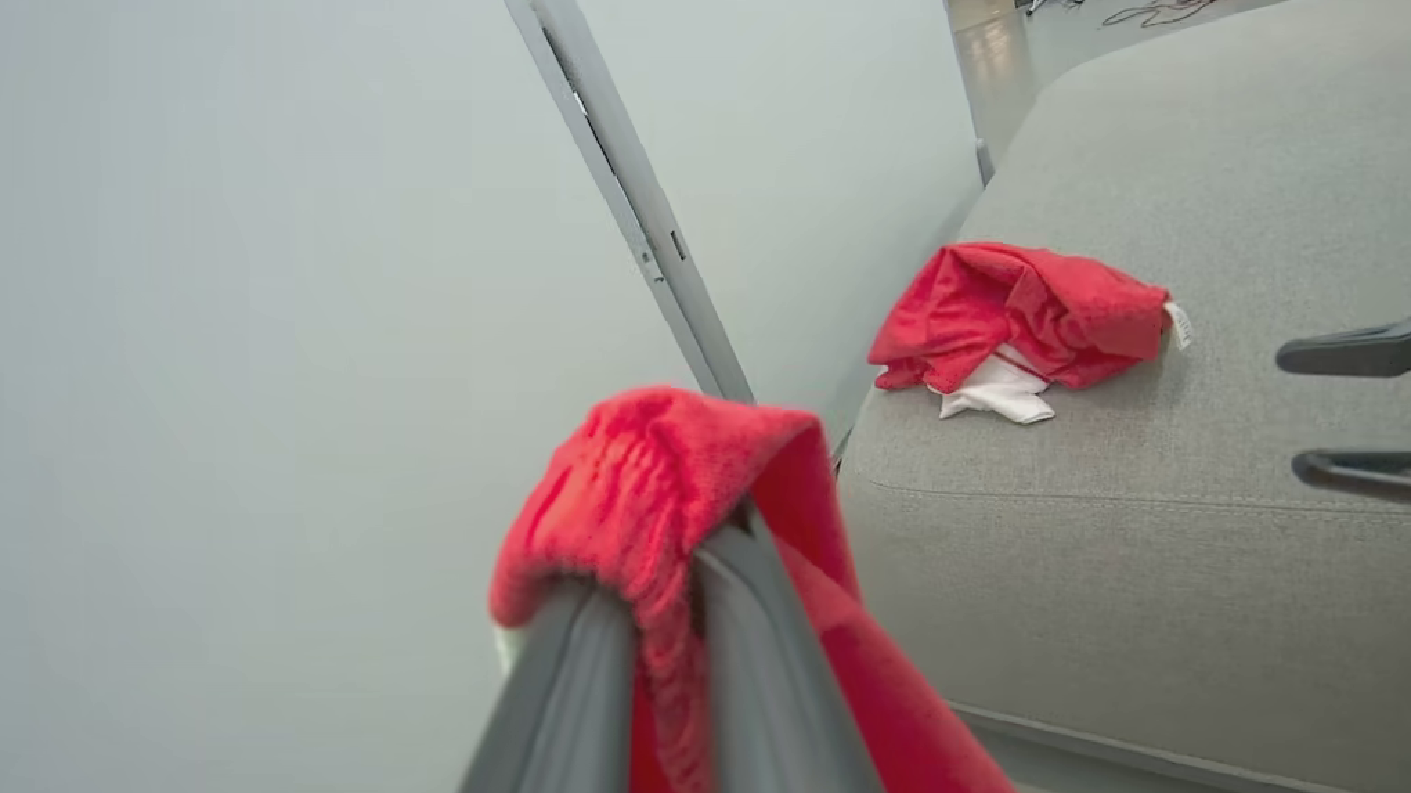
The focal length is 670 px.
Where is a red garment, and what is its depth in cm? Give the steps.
Location: (1032, 298)
Endpoints: (887, 317), (1168, 317)
Span in pixels = 1168 - 887 = 281 px
Real span ~ 19.9 cm
Depth = focal length * real span / span in pixels = 670 * 19.9 / 281 = 47.4 cm
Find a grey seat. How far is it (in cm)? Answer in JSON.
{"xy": [1230, 626], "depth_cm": 38.3}
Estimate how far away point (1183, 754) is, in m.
0.459
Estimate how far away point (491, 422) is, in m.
0.600
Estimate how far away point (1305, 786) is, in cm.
41.3
